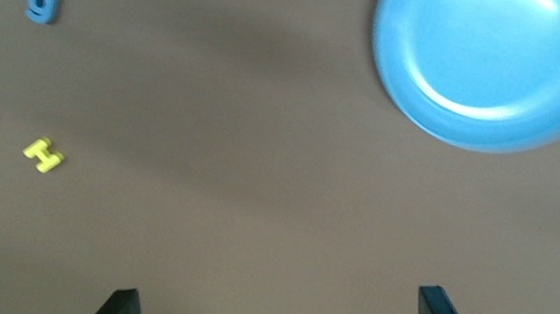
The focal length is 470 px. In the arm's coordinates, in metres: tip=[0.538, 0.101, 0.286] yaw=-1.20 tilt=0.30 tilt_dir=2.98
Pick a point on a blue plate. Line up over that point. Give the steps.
Blue plate: at (508, 20)
Spot straight below the gripper: (346, 73)
Offset right in the image: about 0.133 m
Offset up in the image: about 0.051 m
Image right, in the arm's axes = (cos(yaw), sin(yaw)) = (cos(-1.20), sin(-1.20)) = (0.362, -0.932)
Image up, in the arm's axes = (-sin(yaw), cos(yaw)) = (0.932, 0.362)
Move = offset right * image right + offset up * image up = 0.133 * (0.362, -0.932) + 0.051 * (0.932, 0.362) = (0.096, -0.105) m
Target = tip + move = (0.538, 0.101) + (0.096, -0.105) = (0.634, -0.004) m
Distance to move = sqrt(0.096^2 + (-0.105)^2) = 0.142 m
Already lined up (within 0.02 m)? 0.142 >= 0.02, so no
